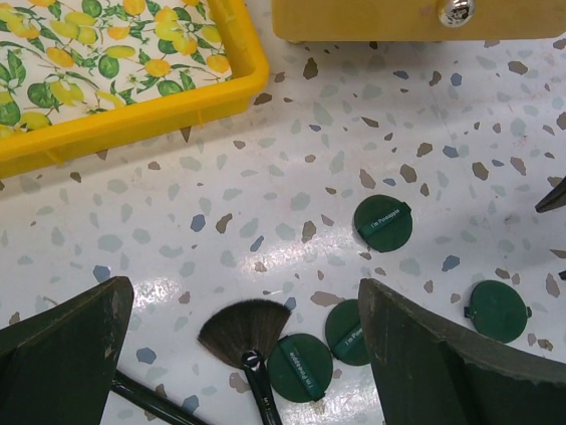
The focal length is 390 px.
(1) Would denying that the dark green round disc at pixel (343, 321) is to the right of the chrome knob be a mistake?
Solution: No.
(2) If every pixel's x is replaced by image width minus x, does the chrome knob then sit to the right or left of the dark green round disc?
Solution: Left.
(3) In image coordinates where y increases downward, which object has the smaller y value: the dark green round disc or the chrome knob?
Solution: The chrome knob.
